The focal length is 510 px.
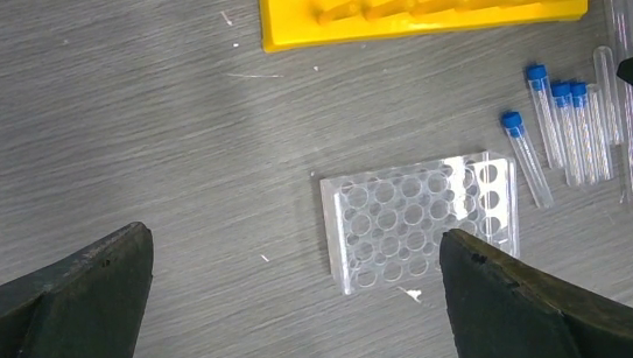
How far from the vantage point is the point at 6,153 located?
1.022 ft

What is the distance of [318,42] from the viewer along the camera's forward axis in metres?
0.332

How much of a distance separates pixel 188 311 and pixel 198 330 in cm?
1.7

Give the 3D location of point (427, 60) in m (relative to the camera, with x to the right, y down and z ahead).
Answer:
(0.078, -0.084, 0.358)

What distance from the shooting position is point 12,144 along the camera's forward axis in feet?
1.021

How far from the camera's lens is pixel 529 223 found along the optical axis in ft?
1.328

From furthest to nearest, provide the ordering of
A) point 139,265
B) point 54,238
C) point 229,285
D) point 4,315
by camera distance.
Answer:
1. point 229,285
2. point 54,238
3. point 139,265
4. point 4,315

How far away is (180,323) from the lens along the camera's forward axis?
360mm

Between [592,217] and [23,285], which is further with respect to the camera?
[592,217]

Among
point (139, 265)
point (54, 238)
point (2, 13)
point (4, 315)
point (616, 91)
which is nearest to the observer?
point (4, 315)

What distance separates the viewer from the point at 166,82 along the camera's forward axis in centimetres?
32.3

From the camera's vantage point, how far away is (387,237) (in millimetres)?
361

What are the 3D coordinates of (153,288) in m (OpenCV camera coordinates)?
(-0.114, 0.077, 0.350)

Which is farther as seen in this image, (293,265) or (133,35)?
(293,265)

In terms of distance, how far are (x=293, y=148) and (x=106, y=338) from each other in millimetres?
247

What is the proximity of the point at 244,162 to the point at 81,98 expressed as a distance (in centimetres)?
11.2

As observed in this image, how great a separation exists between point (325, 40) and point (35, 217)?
0.729ft

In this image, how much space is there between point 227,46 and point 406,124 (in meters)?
0.137

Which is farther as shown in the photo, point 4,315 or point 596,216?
point 596,216

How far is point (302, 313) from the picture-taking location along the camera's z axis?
1.244ft

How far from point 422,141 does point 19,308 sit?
31.9 centimetres

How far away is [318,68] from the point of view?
0.343 m

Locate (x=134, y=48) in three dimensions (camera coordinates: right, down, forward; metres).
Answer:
(-0.116, -0.083, 0.315)
